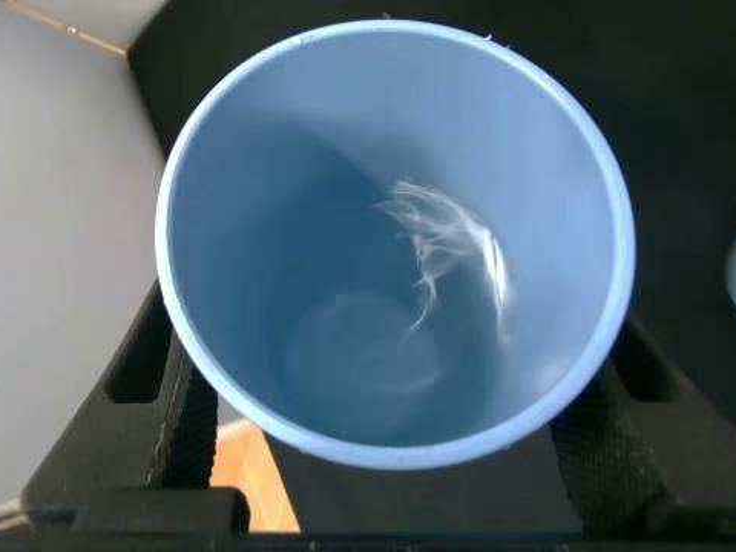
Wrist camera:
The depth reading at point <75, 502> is 62 millimetres.
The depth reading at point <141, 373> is 85 millimetres.
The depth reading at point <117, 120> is 445 millimetres.
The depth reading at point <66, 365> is 323 millimetres.
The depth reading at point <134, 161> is 442 millimetres.
